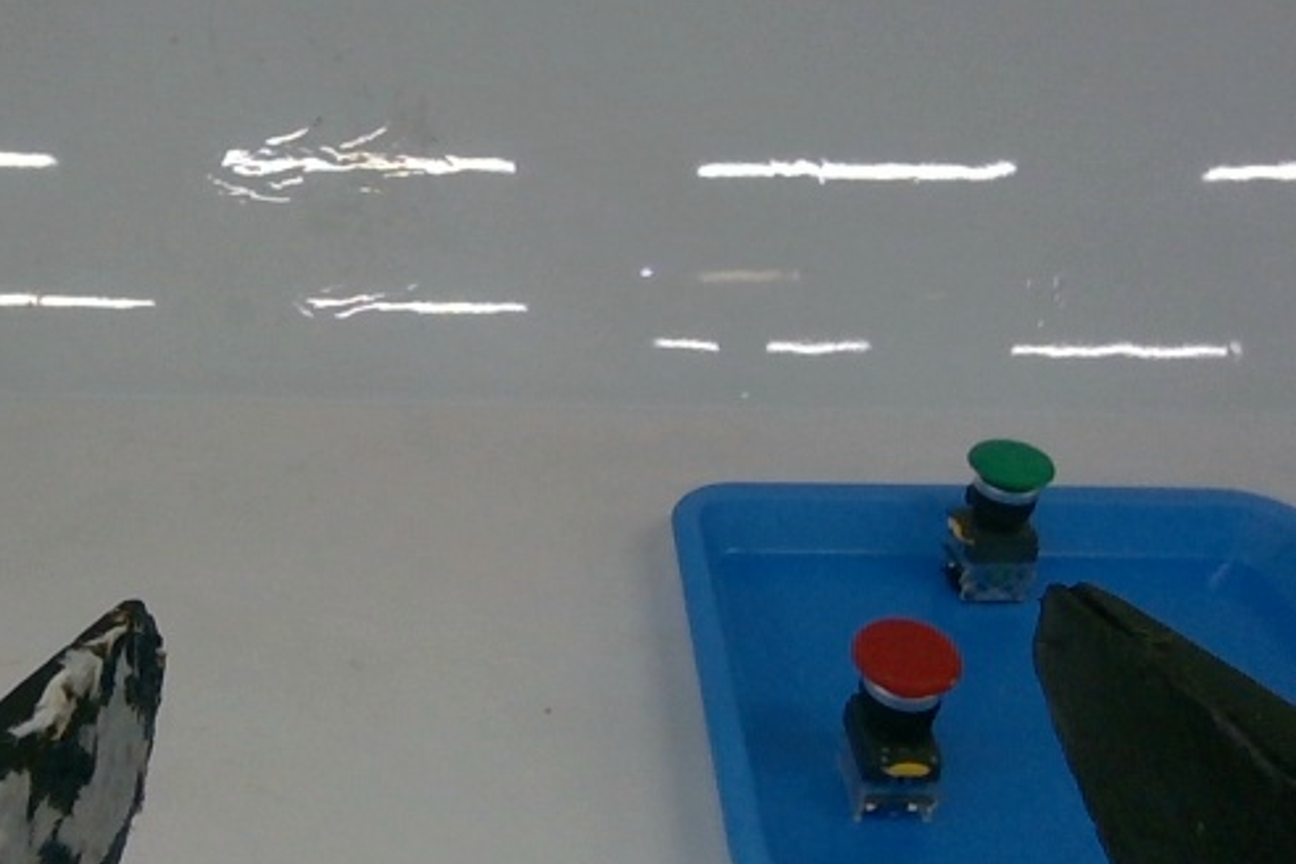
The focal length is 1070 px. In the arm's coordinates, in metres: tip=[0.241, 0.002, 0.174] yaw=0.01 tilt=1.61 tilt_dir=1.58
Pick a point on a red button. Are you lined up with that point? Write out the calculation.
Red button: at (910, 659)
Spot straight below the gripper: below the picture
Error right in the picture ≈ 0.137 m
Error up in the picture ≈ 0.215 m
Picture right, in the arm's axes = (cos(yaw), sin(yaw)) = (cos(0.01), sin(0.01)) = (1.000, 0.010)
Picture up, in the arm's axes = (-sin(yaw), cos(yaw)) = (-0.010, 1.000)
Move = error right × picture right + error up × picture up = 0.137 × (1.000, 0.010) + 0.215 × (-0.010, 1.000) = (0.135, 0.216) m
Target = tip + move = (0.241, 0.002) + (0.135, 0.216) = (0.376, 0.218) m
Distance to move = √(0.135² + 0.216²) = 0.255 m
Lined up (within 0.02 m)? 0.255 ≥ 0.02, so no
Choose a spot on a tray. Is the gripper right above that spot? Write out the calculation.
Tray: at (733, 788)
Spot straight below the gripper: below the picture
Error right in the picture ≈ 0.074 m
Error up in the picture ≈ 0.197 m
Picture right, in the arm's axes = (cos(yaw), sin(yaw)) = (cos(0.01), sin(0.01)) = (1.000, 0.010)
Picture up, in the arm's axes = (-sin(yaw), cos(yaw)) = (-0.010, 1.000)
Move = error right × picture right + error up × picture up = 0.074 × (1.000, 0.010) + 0.197 × (-0.010, 1.000) = (0.072, 0.198) m
Target = tip + move = (0.241, 0.002) + (0.072, 0.198) = (0.313, 0.200) m
Distance to move = √(0.072² + 0.198²) = 0.211 m
Lined up (within 0.02 m)? 0.211 ≥ 0.02, so no
